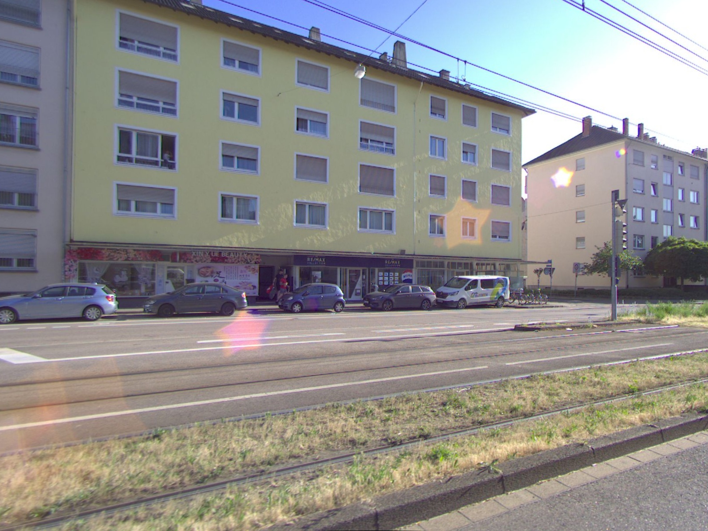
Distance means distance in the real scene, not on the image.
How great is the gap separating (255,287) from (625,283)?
37.4 metres

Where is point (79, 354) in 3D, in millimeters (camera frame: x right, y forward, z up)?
(-5412, 8890, -1692)

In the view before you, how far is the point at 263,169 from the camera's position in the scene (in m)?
26.1

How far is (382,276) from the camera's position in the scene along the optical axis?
34129 mm

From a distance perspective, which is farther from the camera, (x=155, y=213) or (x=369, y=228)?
(x=369, y=228)

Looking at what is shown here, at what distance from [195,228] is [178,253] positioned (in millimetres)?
1583

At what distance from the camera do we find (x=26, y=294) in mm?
17048

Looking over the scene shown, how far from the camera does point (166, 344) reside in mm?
10136

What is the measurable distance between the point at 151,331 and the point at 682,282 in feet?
161

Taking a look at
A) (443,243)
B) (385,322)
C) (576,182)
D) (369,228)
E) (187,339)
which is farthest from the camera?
(576,182)

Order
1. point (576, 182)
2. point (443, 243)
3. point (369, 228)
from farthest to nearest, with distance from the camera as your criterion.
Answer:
point (576, 182) > point (443, 243) > point (369, 228)

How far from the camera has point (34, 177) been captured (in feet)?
69.7

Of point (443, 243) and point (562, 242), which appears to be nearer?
point (443, 243)

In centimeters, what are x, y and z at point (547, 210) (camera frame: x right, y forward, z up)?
(2302, 5073, 626)

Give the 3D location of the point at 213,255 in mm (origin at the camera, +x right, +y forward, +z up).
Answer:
(-7765, 24654, 535)

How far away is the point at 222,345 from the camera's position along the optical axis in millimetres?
9681

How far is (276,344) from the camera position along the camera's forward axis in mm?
9728

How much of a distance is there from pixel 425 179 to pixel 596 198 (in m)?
24.7

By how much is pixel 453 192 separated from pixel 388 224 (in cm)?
612

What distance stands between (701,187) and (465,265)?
3411 cm

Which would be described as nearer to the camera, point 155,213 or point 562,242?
point 155,213

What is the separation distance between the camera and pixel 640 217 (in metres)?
44.4

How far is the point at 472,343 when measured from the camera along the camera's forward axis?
9709mm
